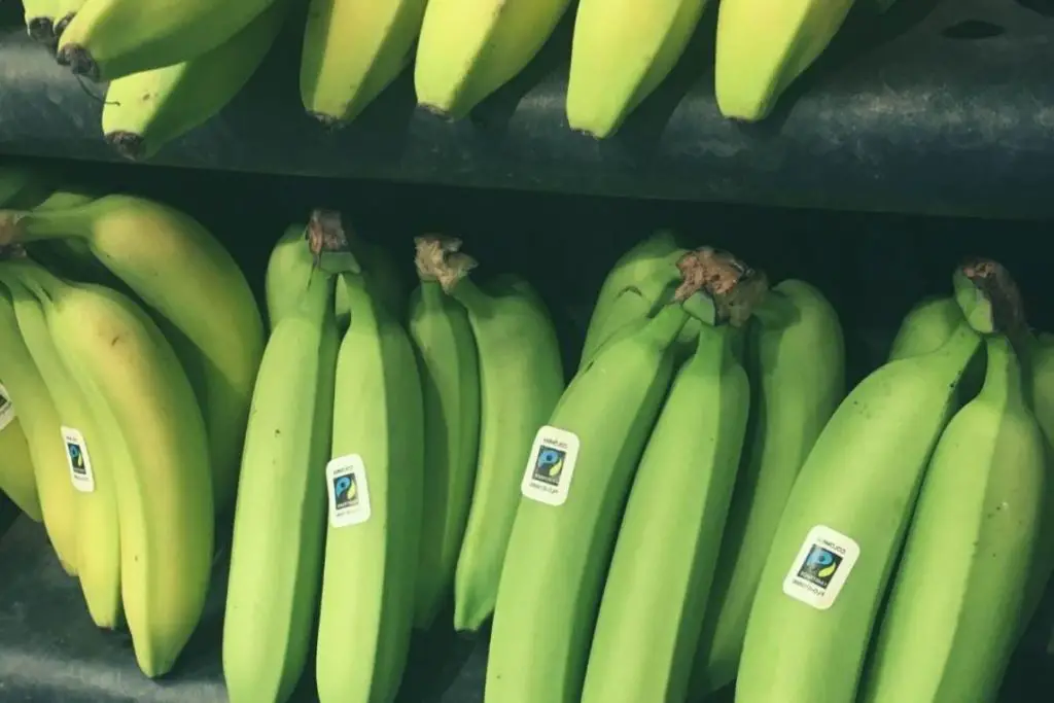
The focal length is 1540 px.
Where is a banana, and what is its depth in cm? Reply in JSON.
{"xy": [769, 456], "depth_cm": 59.0}
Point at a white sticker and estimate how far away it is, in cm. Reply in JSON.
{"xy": [821, 567], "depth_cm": 53.5}
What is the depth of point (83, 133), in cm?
57.5
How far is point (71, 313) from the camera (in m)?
0.622
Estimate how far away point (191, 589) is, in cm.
64.5
